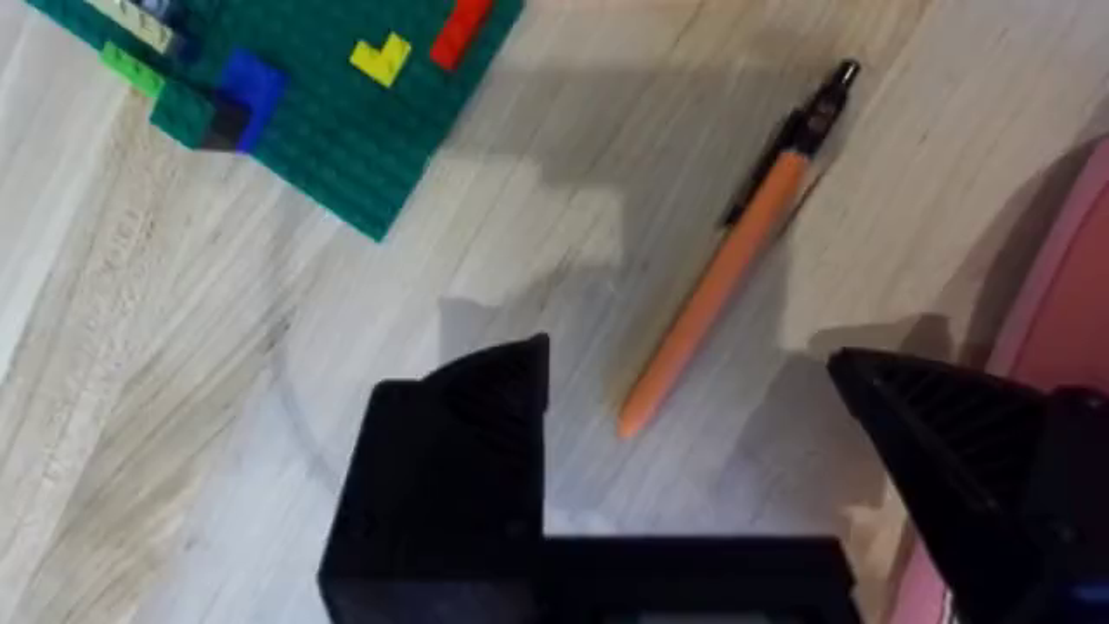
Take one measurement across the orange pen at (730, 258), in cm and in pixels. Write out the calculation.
Physical span ≈ 14.7 cm
Edges: (624, 435), (849, 61)
Span in pixels = √((849 − 624)² + (435 − 61)²) = 436 px
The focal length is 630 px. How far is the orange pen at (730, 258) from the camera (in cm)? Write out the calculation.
Distance from the camera = focal length × physical span ÷ span in pixels = 630 × 14.7 ÷ 436 = 21.2 cm
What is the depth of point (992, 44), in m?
0.21
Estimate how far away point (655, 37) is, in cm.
21.5
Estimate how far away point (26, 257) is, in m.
0.24
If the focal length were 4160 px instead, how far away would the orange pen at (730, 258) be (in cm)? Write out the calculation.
Distance from the camera = focal length × physical span ÷ span in pixels = 4160 × 14.7 ÷ 436 = 140.3 cm
